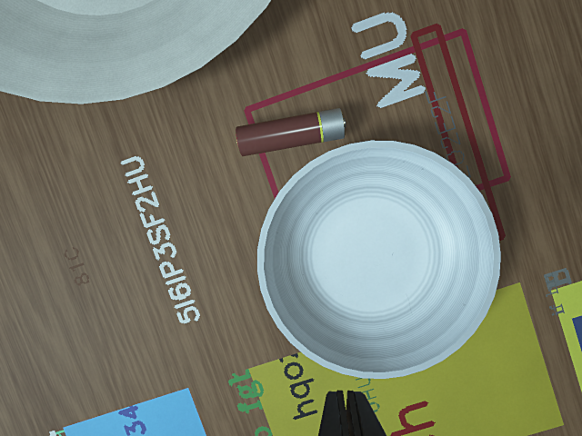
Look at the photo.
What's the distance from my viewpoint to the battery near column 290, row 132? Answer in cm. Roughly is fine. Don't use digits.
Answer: Seventeen centimetres.
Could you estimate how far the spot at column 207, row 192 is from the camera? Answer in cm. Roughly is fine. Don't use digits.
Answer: Eighteen centimetres.
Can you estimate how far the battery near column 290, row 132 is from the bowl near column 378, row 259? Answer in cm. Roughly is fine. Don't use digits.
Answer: Eight centimetres.
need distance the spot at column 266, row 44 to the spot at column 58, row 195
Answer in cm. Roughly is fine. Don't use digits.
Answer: Thirteen centimetres.
